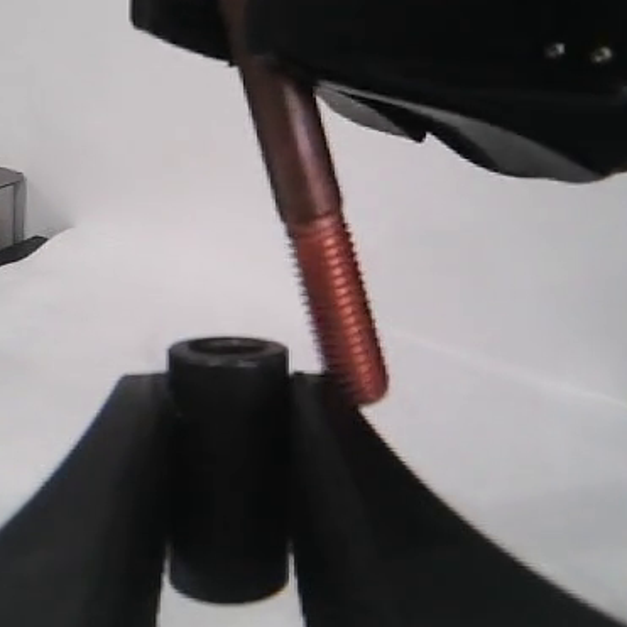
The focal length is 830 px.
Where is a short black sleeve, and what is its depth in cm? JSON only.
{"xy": [228, 474], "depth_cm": 10.8}
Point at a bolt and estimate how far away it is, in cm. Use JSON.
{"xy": [305, 205], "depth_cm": 12.5}
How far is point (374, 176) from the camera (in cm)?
73.2
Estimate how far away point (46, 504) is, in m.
0.082
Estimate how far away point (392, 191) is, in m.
0.728
